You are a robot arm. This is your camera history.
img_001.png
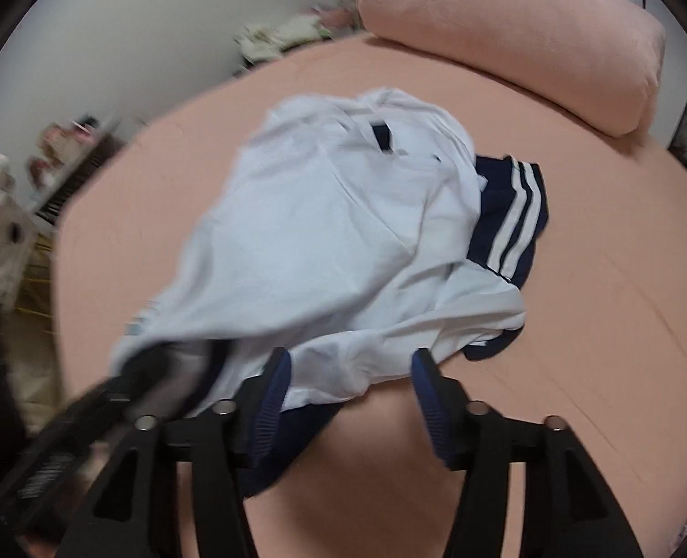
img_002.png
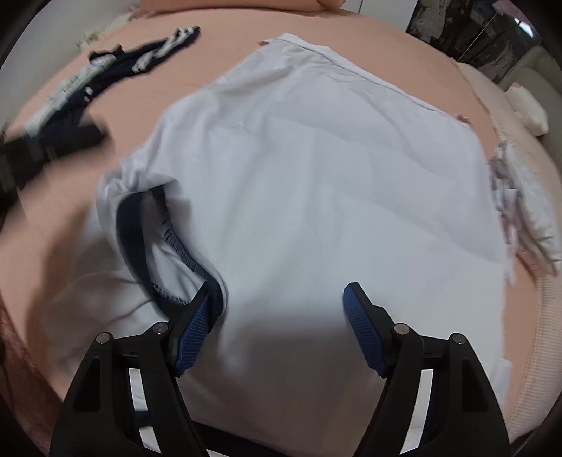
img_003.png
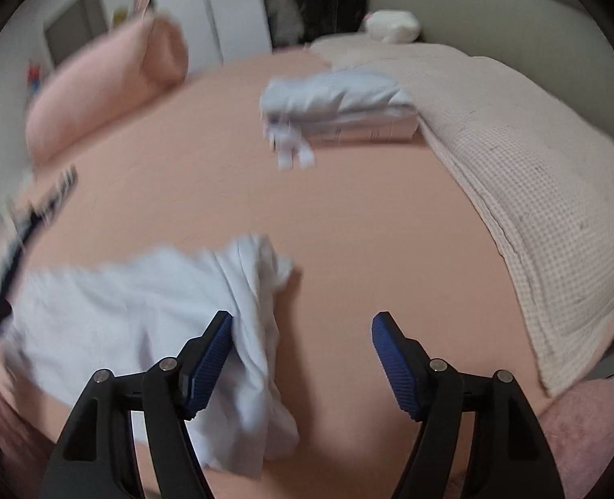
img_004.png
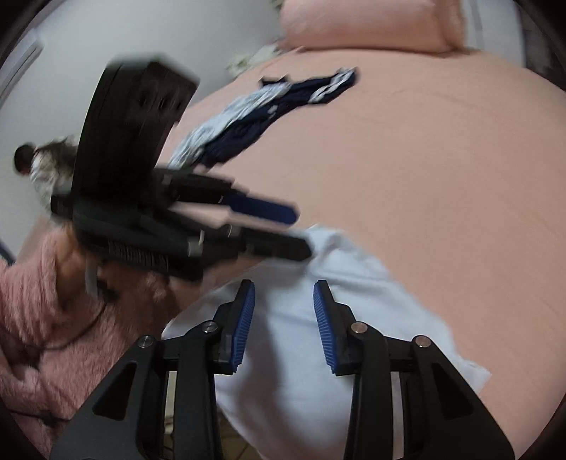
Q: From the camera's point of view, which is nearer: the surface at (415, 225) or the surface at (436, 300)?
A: surface at (436, 300)
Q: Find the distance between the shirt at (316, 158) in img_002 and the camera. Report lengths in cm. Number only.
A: 15.5
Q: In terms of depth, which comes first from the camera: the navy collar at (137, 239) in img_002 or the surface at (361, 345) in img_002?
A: surface at (361, 345) in img_002
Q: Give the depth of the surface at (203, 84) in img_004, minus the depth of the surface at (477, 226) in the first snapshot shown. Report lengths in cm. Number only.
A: 148.5
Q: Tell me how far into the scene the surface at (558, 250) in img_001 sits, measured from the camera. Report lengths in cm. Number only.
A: 21.7
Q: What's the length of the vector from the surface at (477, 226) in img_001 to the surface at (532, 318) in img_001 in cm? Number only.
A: 9.1
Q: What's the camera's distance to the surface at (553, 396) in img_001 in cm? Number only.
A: 15.5
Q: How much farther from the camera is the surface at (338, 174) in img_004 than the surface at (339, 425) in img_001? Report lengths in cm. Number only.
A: 8.0
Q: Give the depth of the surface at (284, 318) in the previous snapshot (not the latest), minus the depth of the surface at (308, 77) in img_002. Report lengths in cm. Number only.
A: -4.3
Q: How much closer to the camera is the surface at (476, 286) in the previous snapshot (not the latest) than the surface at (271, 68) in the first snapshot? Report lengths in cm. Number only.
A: 41.8
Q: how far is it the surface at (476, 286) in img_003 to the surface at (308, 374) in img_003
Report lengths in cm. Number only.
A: 13.7
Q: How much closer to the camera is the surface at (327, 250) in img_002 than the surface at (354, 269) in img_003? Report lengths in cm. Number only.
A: 5.2
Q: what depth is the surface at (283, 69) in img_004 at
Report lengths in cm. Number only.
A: 71.3
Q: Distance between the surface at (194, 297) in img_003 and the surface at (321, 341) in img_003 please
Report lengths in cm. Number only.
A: 8.2
